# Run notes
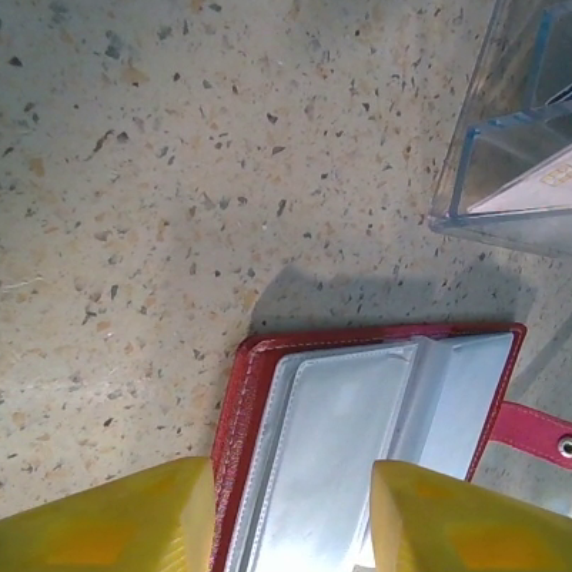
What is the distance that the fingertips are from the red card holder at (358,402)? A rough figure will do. 8 centimetres
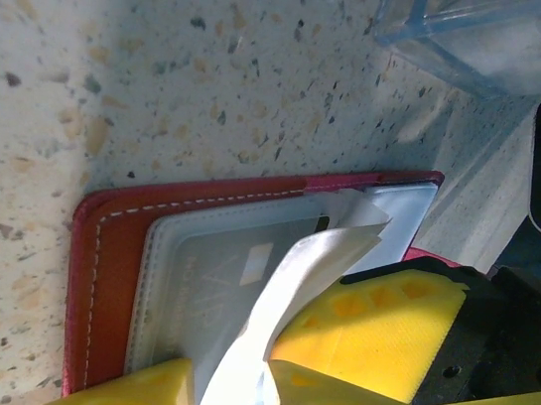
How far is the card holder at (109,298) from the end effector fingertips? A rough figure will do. 4 centimetres
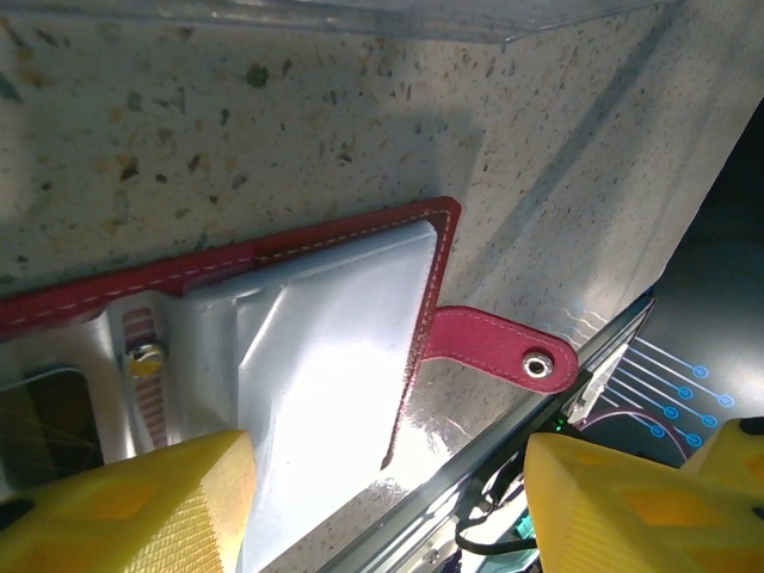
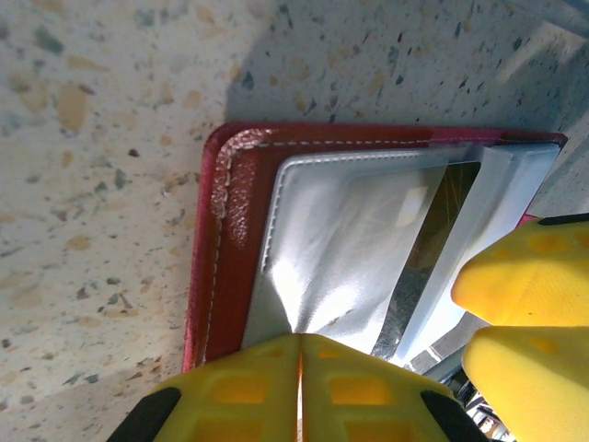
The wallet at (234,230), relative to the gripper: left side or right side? left
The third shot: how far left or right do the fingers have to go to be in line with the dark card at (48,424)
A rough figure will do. 5 centimetres to the left
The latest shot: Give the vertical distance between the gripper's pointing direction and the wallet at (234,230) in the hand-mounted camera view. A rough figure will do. 4 centimetres up
